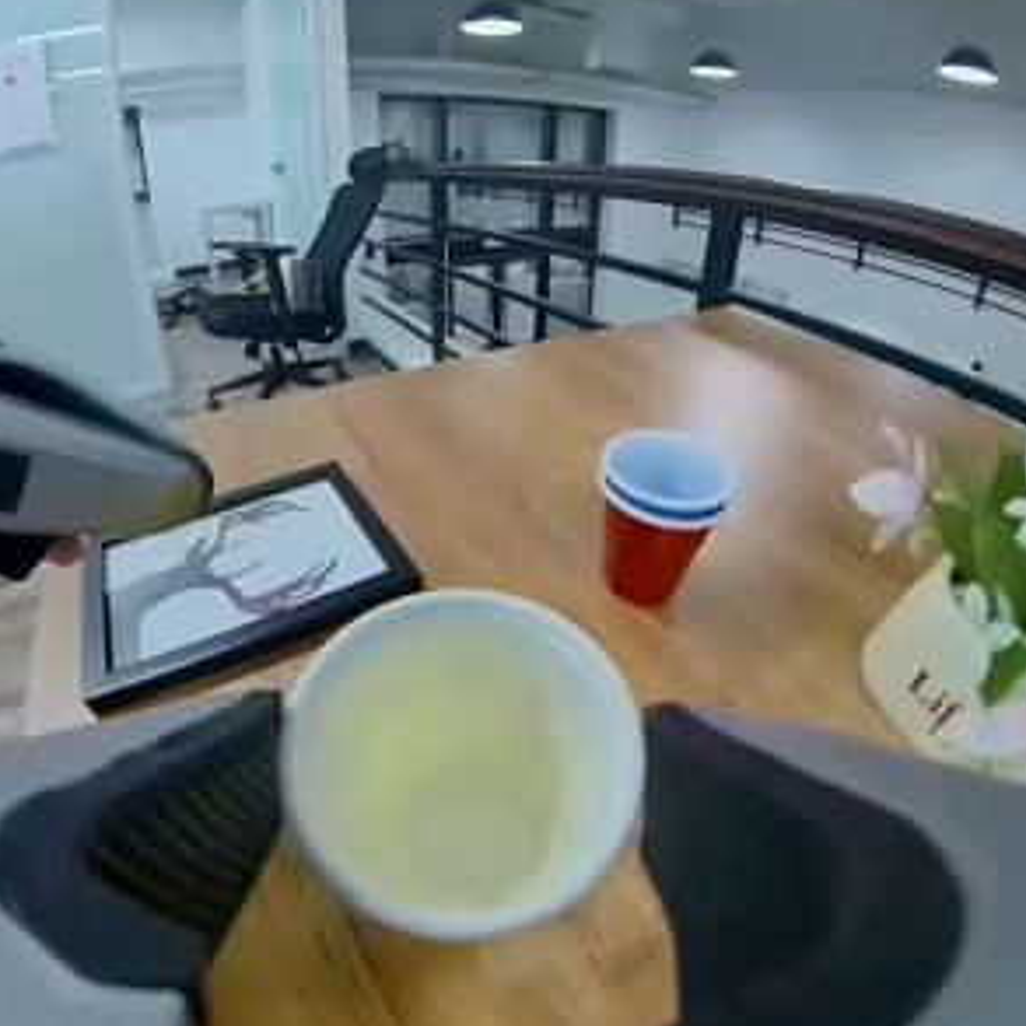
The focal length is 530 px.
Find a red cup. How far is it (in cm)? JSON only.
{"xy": [656, 516], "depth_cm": 26.8}
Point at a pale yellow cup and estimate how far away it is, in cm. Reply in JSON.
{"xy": [463, 768], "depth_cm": 9.8}
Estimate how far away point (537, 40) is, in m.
4.545
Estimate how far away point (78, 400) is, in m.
0.176
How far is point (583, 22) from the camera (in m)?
4.474
